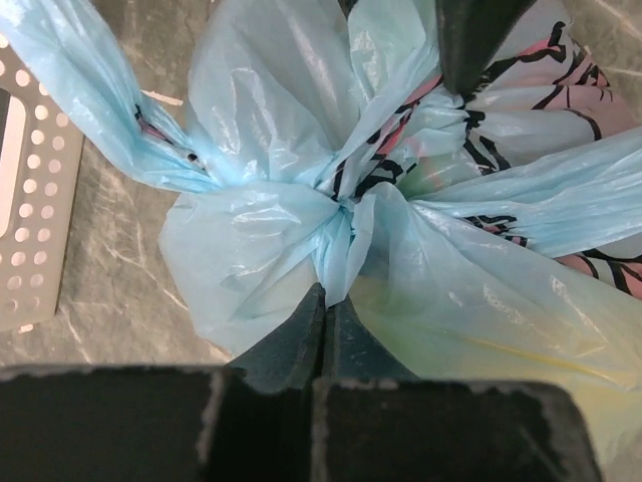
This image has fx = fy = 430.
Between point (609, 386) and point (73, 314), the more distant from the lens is point (73, 314).
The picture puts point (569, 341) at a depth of 5.2 in.
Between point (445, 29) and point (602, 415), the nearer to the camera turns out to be point (445, 29).
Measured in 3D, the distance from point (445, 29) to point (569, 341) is 4.0 in.
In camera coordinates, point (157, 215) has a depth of 11.5 in.
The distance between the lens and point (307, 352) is 3.5 in.
